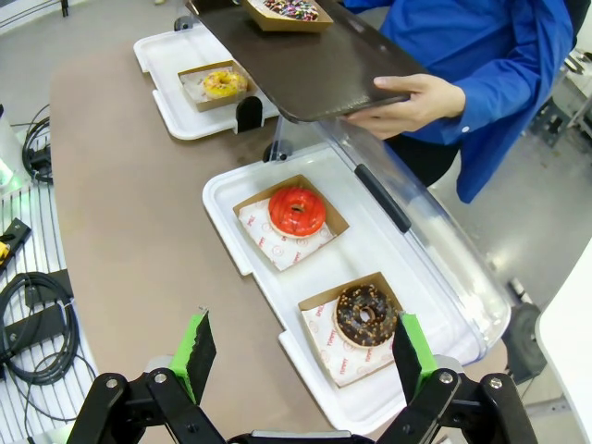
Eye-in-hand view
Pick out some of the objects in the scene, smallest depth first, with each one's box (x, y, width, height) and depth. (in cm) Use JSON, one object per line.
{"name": "brown cardboard box", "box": [299, 272, 103, 116], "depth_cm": 43.4}
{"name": "brown cardboard box", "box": [241, 0, 92, 32], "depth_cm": 44.2}
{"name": "chocolate donut", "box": [334, 284, 63, 63], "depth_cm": 46.0}
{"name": "black coiled cable", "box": [0, 272, 80, 114], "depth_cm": 46.9}
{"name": "red frosted donut", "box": [268, 187, 58, 50], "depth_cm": 52.6}
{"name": "brown cardboard box", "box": [233, 175, 116, 62], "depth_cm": 53.2}
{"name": "clear plastic lid", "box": [269, 117, 242, 239], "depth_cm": 53.9}
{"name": "white plastic tray", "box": [203, 144, 276, 290], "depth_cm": 55.6}
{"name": "brown cardboard box", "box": [178, 60, 78, 52], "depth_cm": 64.5}
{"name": "yellow frosted donut", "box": [203, 70, 45, 29], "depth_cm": 66.5}
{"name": "black coiled cable", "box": [22, 117, 31, 67], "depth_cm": 66.5}
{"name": "white plastic tray", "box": [133, 23, 145, 117], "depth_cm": 74.7}

